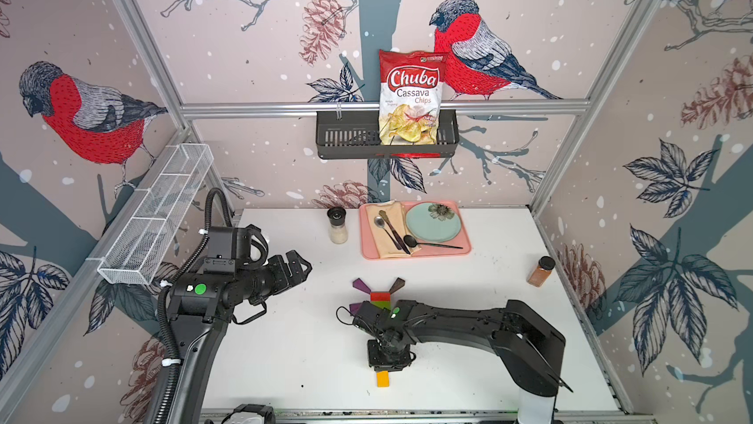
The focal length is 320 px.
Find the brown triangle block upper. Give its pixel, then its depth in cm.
(399, 283), 99.3 cm
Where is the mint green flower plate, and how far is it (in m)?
(424, 221), 1.166 m
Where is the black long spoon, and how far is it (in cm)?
(409, 240), 110.8 cm
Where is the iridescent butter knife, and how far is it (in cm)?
(405, 248), 110.3 cm
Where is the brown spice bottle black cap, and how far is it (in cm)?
(538, 277), 97.6 cm
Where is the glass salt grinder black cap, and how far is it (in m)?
(339, 235), 1.091 m
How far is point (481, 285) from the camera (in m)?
1.02
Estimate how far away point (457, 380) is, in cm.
81.8
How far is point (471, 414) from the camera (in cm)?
80.9
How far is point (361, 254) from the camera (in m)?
1.09
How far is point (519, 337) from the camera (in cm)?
54.5
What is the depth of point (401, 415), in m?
0.80
